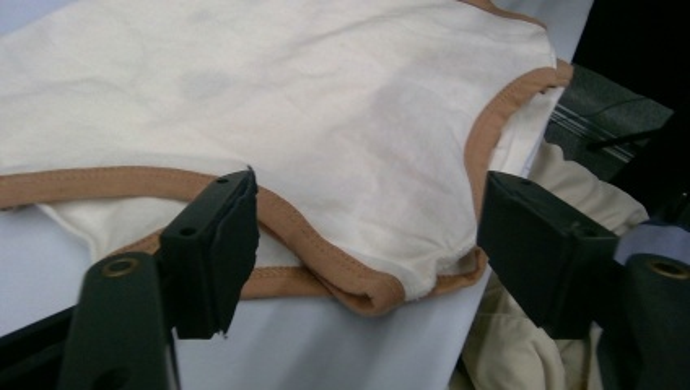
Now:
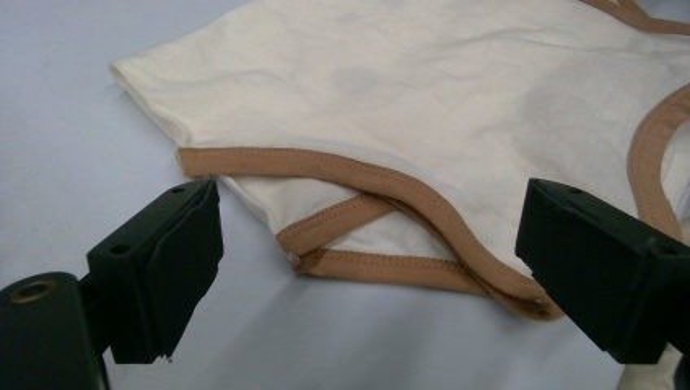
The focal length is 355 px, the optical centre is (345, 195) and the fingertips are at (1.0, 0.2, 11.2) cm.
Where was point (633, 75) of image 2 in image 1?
[478, 65]
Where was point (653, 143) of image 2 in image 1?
[487, 133]
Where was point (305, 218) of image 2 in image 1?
[133, 243]
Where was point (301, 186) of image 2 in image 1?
[135, 206]
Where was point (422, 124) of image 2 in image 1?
[271, 127]
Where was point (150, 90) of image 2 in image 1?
out of view
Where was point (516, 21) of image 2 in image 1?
[375, 14]
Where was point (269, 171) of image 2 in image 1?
[95, 194]
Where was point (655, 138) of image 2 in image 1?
[489, 128]
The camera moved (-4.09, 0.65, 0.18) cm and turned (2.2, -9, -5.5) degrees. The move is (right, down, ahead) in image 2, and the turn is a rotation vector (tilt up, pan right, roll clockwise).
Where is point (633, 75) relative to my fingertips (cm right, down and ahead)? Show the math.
Same point in image 1: (478, 65)
Lens distortion: small
Corrected for the turn = (478, 65) rotated by (-2.2, 9, 5.5) degrees = (556, 88)
Disparity in x = 556 - 633 = -77 px
Pixels from centre = 556 - 345 = 211 px
Depth = (focal length * move right - pixels from centre * move ahead) / disparity = (355 * (-4.09) - 211 * 0.18) / (-77) = (-1451.95 - 37.98) / (-77) = -1489.93 / (-77) = 19.3 cm
Right of the camera: about 15.9 cm
Down from the camera: about -6.6 cm
Offset = (right, down, depth) - fingertips = (15.9, -6.6, 19.3) - (1.0, 0.2, 11.2) = (14.9, -6.8, 8.1) cm
Would the fingertips close on that exact spot? no
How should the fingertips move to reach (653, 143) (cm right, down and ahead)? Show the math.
Same point in image 1: (487, 133)
Lens distortion: small
Corrected for the turn = (487, 133) rotated by (-2.2, 9, 5.5) degrees = (561, 160)
Disparity in x = 561 - 653 = -92 px
Pixels from centre = 561 - 345 = 216 px
Depth = (focal length * move right - pixels from centre * move ahead) / disparity = (355 * (-4.09) - 216 * 0.18) / (-92) = (-1451.95 - 38.88) / (-92) = -1490.83 / (-92) = 16.2 cm
Right of the camera = (x - centre x) * depth / focal length = (653 - 345) * 16.2 / 355 = 14.1 cm
Down from the camera = (y - centre y) * depth / focal length = (143 - 195) * 16.2 / 355 = -2.4 cm
Offset = (right, down, depth) - fingertips = (14.1, -2.4, 16.2) - (1.0, 0.2, 11.2) = (13.1, -2.6, 5.0) cm
Would the fingertips close on that exact spot? no
